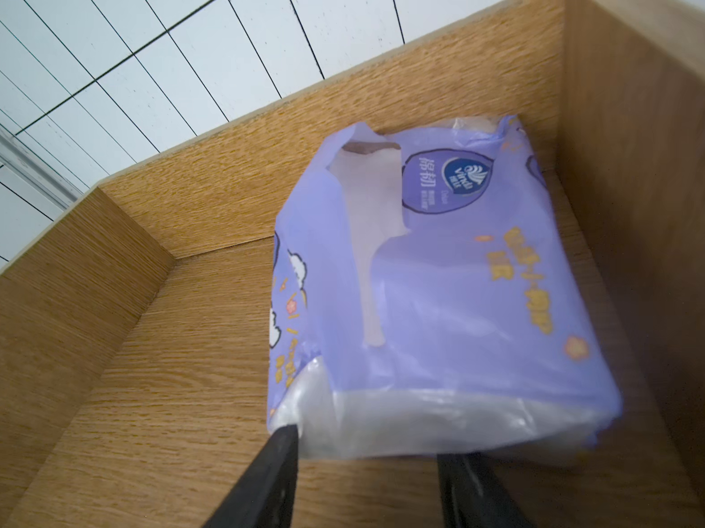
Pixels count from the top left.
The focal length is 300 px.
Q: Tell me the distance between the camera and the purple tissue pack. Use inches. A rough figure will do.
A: The depth is 3 in.
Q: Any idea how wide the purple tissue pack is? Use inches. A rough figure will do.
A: 4 in
